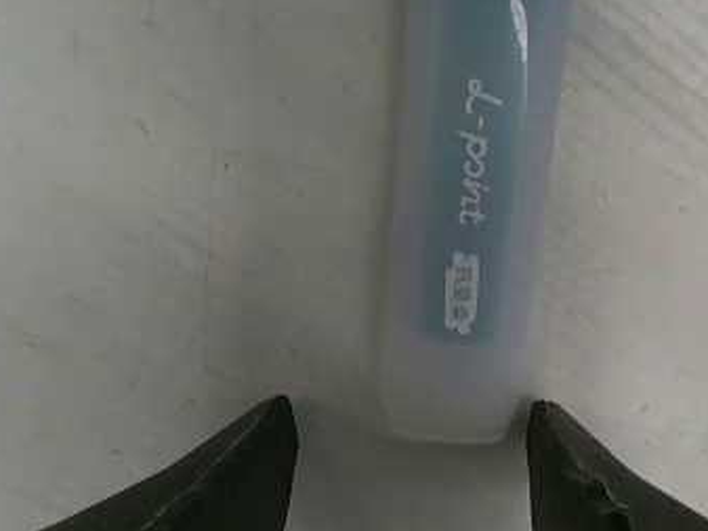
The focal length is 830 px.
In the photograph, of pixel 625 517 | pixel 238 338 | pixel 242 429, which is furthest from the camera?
pixel 238 338

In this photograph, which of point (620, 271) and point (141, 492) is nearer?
point (141, 492)

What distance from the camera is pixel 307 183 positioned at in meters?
0.14

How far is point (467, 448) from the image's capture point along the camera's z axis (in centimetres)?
14.9

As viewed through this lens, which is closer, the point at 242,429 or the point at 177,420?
the point at 242,429

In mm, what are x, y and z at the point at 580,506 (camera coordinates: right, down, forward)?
(26, 28, 91)

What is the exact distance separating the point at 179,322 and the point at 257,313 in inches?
0.54

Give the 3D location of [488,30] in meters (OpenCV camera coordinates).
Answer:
(0.019, -0.033, 0.118)

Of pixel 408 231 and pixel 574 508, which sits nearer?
pixel 574 508

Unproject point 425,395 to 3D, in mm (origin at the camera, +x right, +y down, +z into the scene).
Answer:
(13, 23, 142)

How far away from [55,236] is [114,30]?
3.6 centimetres

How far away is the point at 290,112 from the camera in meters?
0.14

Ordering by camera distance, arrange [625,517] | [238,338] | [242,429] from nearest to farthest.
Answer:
[625,517], [242,429], [238,338]

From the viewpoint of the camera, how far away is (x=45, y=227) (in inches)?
5.68

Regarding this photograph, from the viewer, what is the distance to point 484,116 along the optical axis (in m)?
0.12

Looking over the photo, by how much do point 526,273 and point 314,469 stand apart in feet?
0.18

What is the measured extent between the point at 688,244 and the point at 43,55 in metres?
0.11

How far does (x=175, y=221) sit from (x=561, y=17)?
7.0 centimetres

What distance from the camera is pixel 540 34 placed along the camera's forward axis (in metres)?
0.12

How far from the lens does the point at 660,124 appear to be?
129 millimetres

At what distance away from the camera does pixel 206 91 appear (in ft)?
0.44

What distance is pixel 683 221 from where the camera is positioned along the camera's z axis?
133 millimetres
